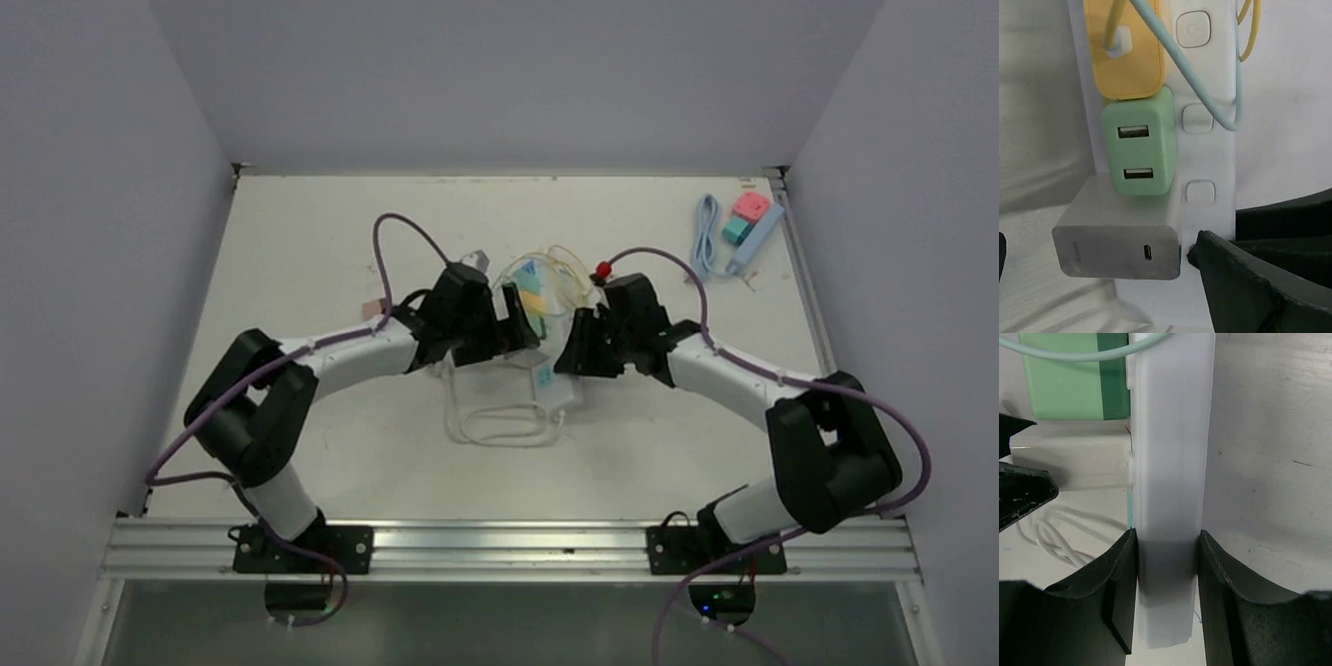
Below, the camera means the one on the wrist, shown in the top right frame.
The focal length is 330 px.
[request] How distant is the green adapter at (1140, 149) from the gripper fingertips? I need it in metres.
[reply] From the end effector fingertips to the green adapter at (1140, 149) it is 0.045m.
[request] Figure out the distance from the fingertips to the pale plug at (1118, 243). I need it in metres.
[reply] The pale plug at (1118, 243) is located 0.016m from the end effector's fingertips.
